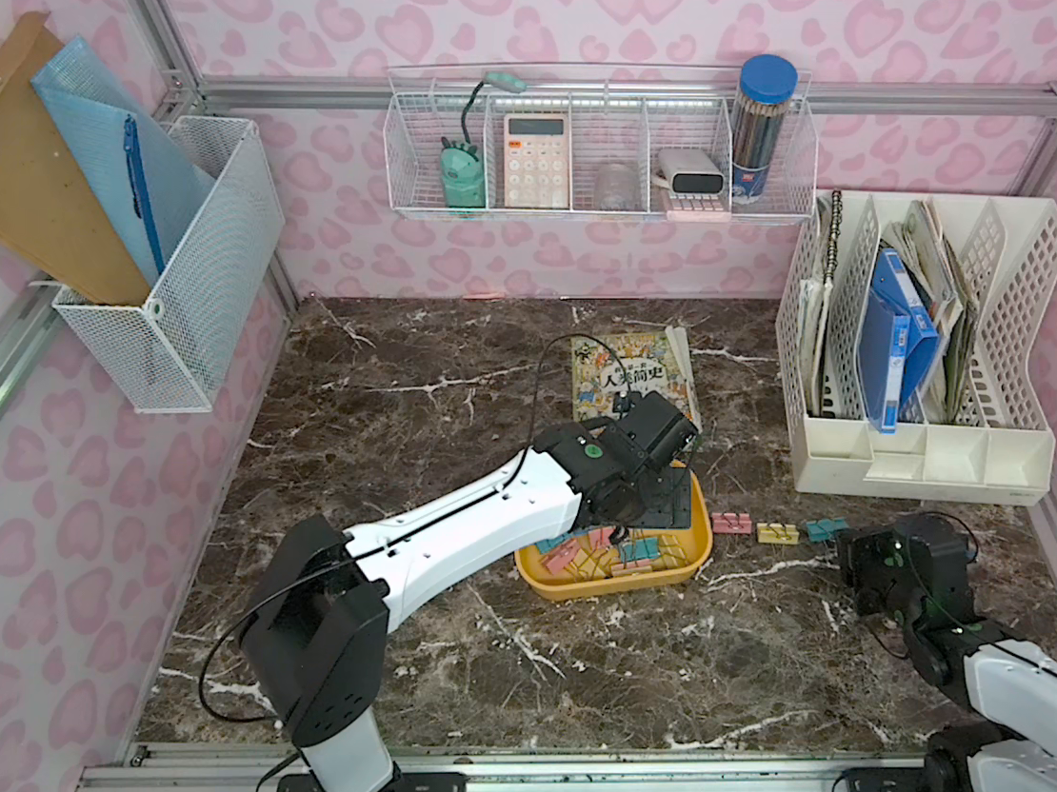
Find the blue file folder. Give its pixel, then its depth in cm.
(897, 345), 88.3 cm
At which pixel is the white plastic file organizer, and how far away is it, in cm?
(909, 326), 87.2 cm
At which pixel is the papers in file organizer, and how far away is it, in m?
(918, 243), 0.968 m
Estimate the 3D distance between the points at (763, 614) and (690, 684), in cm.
12.7
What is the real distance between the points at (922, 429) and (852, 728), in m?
0.39
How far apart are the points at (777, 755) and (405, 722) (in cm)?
42.1
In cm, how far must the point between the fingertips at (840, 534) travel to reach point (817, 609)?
9.8
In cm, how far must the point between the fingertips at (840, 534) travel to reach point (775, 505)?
10.0
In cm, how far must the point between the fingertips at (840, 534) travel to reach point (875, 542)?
10.6
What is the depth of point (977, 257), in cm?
100.0
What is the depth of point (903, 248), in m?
0.97
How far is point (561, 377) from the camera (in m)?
1.13
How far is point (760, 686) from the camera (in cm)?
83.1
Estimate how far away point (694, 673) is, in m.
0.84
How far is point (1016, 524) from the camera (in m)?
0.96
